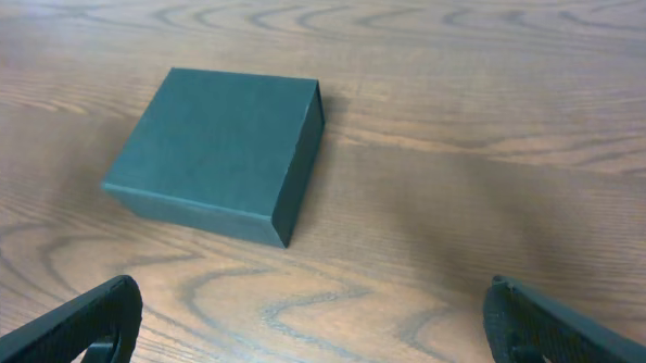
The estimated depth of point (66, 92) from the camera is 22.7 inches.
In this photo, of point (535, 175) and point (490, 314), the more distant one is point (535, 175).
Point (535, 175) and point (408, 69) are 8.8 inches apart.
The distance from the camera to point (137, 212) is 16.7 inches.
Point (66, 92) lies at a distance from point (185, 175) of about 15.4 inches.
